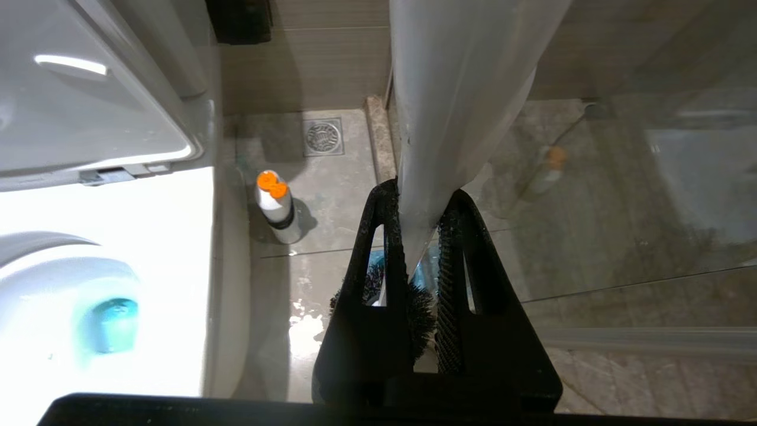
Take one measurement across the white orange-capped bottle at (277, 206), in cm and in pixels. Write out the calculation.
Real span ≈ 5.7 cm
Opposite edges: (264, 215), (292, 198)
Span in pixels = √((292 − 264)² + (215 − 198)²) = 33 px
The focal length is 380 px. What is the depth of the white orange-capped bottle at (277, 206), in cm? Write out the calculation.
Distance = focal length × real span / span in pixels = 380 × 5.7 / 33 = 65.6 cm
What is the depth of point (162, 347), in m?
0.407
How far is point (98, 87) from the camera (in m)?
0.310
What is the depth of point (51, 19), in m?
0.251
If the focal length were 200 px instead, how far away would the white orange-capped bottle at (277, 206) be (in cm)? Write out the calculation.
Distance = focal length × real span / span in pixels = 200 × 5.7 / 33 = 34.5 cm
